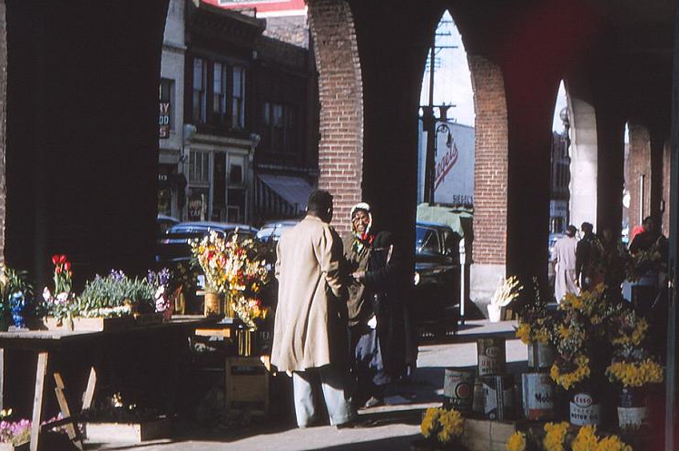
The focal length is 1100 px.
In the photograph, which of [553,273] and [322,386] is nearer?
[322,386]

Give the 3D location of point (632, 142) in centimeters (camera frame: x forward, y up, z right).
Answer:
(3410, 259, 906)

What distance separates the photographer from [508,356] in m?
13.9

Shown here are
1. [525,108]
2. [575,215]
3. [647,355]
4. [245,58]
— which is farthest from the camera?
[245,58]

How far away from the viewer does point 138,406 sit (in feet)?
29.3

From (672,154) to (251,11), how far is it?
128ft

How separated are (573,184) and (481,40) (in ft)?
29.2

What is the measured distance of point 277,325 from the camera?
8.97 metres

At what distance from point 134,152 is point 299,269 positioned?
196 cm

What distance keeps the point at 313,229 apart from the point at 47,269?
214cm

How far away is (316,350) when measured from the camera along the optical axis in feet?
28.6

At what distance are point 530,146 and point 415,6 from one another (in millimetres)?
6258

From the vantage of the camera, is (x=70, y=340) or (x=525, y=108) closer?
(x=70, y=340)

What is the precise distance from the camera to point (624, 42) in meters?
25.3

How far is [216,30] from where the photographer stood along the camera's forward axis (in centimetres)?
3942

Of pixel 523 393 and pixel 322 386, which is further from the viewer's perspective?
pixel 322 386

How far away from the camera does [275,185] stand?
43.3 meters

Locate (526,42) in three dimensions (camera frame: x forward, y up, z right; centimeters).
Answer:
(2020, 337, 344)

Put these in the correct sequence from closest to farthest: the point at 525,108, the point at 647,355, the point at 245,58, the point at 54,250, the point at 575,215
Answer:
the point at 647,355 → the point at 54,250 → the point at 525,108 → the point at 575,215 → the point at 245,58

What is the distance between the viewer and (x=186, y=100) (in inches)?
1498

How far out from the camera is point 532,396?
6872mm

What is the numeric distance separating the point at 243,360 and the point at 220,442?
1.02m

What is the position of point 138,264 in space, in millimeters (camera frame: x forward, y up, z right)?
(9710, -346, -1784)
